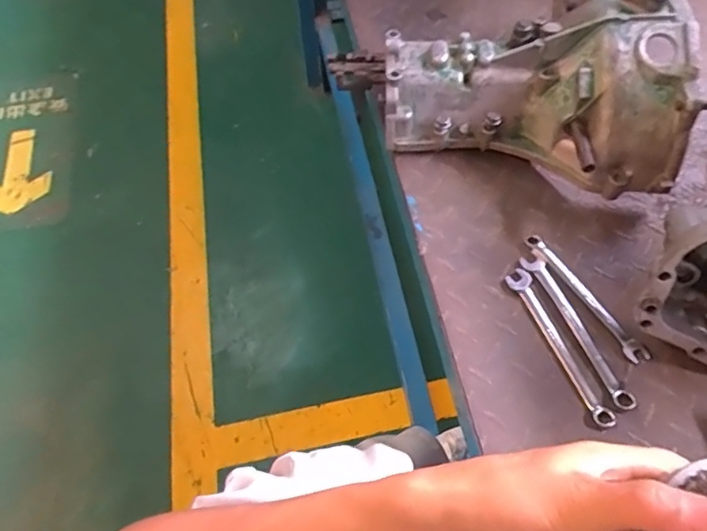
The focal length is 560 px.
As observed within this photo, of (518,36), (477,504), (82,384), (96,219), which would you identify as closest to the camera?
(477,504)

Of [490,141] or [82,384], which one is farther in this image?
[82,384]

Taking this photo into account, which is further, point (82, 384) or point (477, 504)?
point (82, 384)

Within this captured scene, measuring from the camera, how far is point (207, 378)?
3.996 feet

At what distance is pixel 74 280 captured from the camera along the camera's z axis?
1421mm

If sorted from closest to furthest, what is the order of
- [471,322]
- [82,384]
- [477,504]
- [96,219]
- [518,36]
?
[477,504], [471,322], [518,36], [82,384], [96,219]

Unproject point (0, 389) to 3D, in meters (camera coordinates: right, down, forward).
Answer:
(-0.806, 0.283, 1.320)

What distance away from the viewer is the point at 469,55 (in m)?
0.58

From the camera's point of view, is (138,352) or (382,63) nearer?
(382,63)

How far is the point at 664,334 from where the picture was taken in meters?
0.47

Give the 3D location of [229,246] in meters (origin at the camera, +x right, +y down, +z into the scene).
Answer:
(-0.310, -0.049, 1.433)

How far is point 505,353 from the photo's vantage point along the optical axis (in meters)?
0.50

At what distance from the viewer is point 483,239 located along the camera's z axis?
0.57 m

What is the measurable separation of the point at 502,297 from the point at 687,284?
16.1 centimetres

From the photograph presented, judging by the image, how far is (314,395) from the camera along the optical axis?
120.4cm

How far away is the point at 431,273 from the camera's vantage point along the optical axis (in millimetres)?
549

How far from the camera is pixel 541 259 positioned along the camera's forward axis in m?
0.55

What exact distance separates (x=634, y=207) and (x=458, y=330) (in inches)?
9.81

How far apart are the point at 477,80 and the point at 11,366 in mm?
1276

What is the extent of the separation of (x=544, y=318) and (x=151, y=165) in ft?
4.51

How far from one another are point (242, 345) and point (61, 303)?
499 millimetres

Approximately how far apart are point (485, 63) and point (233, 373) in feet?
2.84

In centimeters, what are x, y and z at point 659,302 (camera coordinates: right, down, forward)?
(24.9, 3.0, 44.9)
